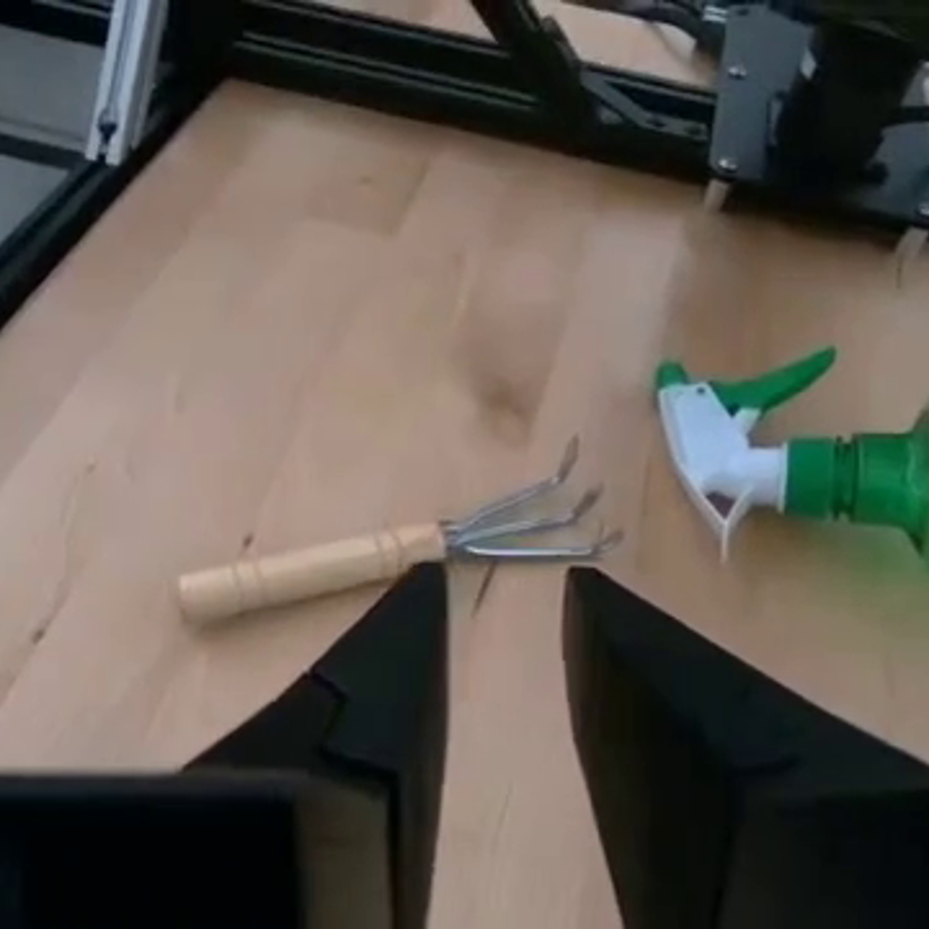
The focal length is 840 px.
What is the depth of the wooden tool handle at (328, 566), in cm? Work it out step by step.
True span ≈ 9.0 cm
Endpoints: (182, 602), (443, 539)
Span in the image = √((443 − 182)² + (602 − 539)²) = 268 px
Depth = focal length × true span / span in the image = 840 × 9.0 / 268 = 28.2 cm
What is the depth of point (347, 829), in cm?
4.5
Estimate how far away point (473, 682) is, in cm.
28.0
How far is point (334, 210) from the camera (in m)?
0.428
